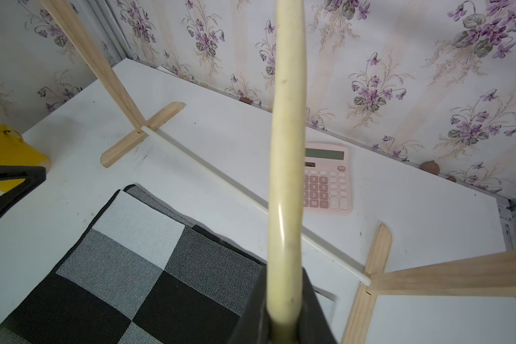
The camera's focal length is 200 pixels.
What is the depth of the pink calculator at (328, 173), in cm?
43.2
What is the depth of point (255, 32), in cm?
47.4
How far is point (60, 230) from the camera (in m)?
0.387
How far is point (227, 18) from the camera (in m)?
0.479
